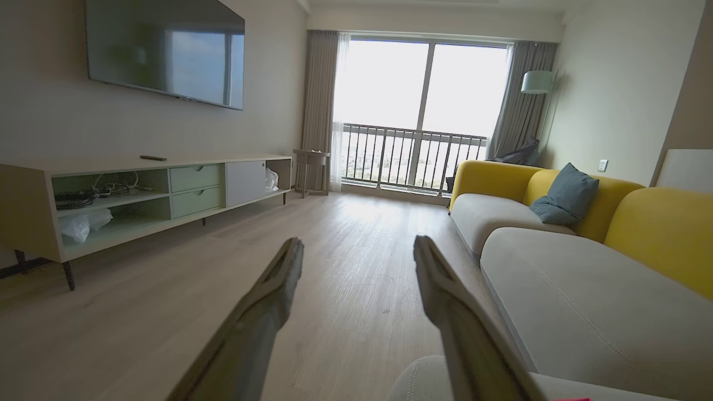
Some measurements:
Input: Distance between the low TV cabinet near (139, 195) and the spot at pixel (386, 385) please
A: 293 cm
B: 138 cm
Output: B
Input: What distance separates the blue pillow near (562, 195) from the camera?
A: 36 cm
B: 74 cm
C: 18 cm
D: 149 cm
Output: D
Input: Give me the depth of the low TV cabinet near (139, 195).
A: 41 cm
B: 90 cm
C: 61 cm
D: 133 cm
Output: D
